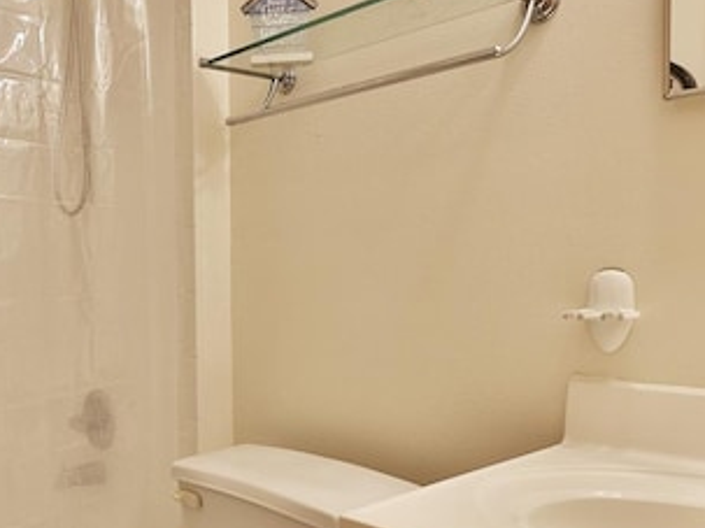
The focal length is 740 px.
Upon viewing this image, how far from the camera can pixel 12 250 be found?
1.44m

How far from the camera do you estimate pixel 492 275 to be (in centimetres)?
130

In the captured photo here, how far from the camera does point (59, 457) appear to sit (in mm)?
1479

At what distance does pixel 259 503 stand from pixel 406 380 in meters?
0.36

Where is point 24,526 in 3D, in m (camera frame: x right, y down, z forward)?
(-0.69, 0.55, 1.41)

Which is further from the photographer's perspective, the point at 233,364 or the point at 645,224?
the point at 233,364

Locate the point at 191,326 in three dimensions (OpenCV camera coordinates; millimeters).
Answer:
(-381, 148, 1696)

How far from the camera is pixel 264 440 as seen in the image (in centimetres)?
166

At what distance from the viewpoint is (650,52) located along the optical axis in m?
1.16

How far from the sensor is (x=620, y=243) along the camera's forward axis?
1.18 meters

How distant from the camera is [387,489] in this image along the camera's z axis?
1.27 metres

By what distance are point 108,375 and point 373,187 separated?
71cm

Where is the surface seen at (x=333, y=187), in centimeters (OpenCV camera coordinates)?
(-5, -15, 153)

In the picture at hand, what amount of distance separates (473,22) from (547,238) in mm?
401

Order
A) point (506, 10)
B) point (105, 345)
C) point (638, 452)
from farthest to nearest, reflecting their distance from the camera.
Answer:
1. point (105, 345)
2. point (506, 10)
3. point (638, 452)

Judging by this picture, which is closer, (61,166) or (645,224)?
(645,224)

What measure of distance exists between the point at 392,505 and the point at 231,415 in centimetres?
96

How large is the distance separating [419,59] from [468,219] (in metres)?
0.32

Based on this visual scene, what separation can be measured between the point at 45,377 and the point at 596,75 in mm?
1152

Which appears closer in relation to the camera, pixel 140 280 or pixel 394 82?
pixel 394 82

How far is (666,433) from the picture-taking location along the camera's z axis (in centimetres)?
108

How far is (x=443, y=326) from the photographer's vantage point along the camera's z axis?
4.44 feet

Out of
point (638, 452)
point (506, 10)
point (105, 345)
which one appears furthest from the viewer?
point (105, 345)
